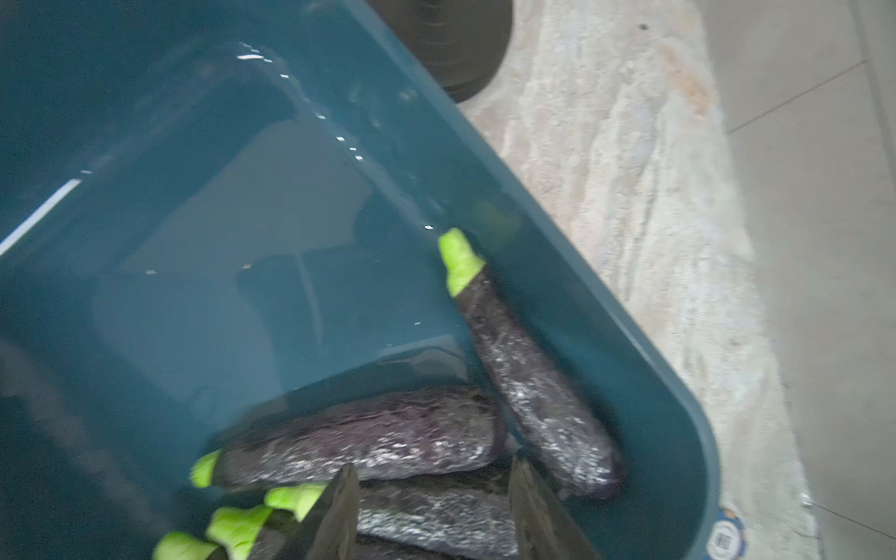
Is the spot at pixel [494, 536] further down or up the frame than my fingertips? down
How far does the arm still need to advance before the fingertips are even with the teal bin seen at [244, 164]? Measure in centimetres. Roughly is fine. roughly 13 centimetres
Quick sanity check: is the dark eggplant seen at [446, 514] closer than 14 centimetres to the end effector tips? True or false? true
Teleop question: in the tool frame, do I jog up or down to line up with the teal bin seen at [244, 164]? up
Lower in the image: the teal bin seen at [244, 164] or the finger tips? the finger tips
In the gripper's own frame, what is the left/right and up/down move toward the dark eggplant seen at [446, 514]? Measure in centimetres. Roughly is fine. 1 centimetre to the right, 8 centimetres down
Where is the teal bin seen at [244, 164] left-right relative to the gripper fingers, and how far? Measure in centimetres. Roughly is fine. 11 centimetres to the left
